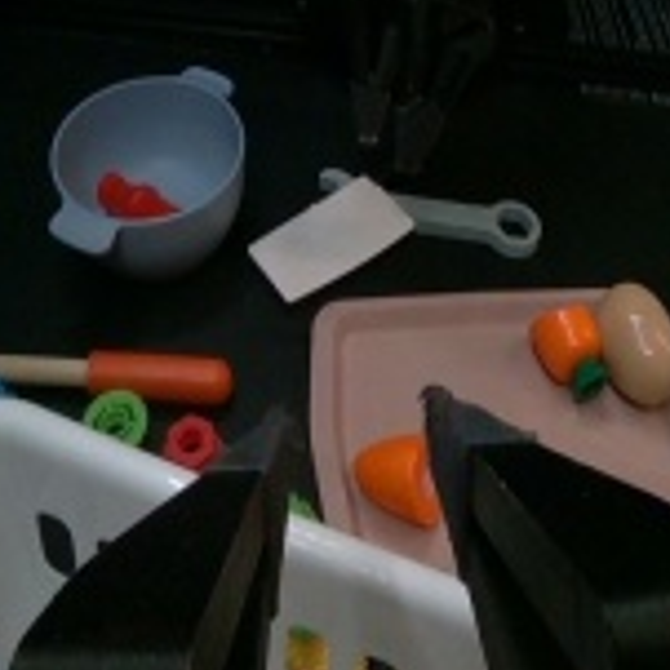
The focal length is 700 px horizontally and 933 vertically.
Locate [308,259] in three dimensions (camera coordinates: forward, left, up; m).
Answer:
(0.471, 0.018, 0.038)

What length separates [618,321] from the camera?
0.41 m

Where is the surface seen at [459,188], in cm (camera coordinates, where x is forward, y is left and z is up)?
(53.0, -9.5, 8.4)

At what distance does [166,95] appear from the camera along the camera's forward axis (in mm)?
508

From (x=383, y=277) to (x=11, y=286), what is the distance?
0.25 meters

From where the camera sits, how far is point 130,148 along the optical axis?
1.675 ft

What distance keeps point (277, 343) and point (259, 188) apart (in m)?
0.12

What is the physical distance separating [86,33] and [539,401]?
0.48 meters

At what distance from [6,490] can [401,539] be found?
18.8 centimetres

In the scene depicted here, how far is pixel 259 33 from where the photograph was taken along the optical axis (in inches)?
24.89

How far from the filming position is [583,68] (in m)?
0.62

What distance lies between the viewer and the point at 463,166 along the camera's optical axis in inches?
21.45

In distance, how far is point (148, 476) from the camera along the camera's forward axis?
0.808 feet

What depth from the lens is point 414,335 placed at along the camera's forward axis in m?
0.44

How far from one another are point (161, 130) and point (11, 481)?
296 mm

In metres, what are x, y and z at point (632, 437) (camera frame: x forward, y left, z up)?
(0.405, -0.175, -0.045)

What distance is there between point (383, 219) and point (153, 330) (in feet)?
0.55

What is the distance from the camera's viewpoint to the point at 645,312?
1.320 ft
